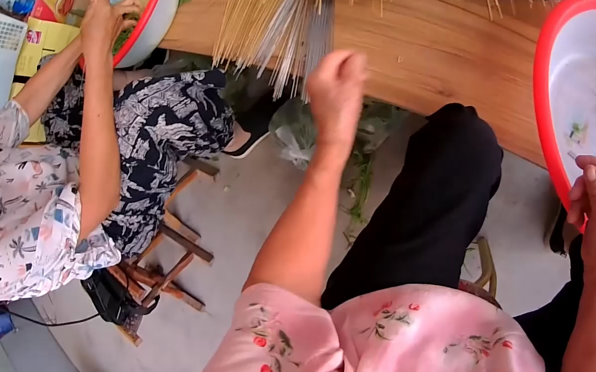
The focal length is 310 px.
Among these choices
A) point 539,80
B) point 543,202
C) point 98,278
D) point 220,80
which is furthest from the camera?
point 98,278

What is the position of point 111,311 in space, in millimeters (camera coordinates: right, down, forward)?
(-554, 369, 724)

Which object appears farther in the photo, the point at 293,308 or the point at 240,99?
the point at 240,99

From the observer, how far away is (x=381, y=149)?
2.348 feet

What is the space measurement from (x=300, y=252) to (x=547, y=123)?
0.331 meters

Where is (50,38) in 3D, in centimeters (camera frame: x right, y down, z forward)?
(-91.6, -54.1, 74.2)

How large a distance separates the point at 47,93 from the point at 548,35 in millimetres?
953

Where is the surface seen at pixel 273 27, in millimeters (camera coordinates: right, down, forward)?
(-48, -298, 517)

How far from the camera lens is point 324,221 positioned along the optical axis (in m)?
0.351

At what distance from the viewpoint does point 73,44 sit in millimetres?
508

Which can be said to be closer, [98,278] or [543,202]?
[543,202]

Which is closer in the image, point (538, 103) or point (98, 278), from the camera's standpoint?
point (538, 103)

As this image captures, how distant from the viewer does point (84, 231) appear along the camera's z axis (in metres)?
0.419

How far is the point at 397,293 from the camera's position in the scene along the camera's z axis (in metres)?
0.299

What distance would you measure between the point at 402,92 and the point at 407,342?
0.361 m

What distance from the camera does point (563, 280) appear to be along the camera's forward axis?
53.6cm

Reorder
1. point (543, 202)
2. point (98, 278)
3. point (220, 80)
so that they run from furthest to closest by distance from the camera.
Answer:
point (98, 278), point (543, 202), point (220, 80)

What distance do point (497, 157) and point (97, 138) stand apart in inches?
21.47

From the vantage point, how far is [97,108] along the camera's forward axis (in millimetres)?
394

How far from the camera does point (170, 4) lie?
0.571 meters

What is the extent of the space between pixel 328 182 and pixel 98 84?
0.385 m

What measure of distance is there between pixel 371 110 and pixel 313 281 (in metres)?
0.460

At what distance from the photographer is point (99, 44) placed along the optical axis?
0.371m
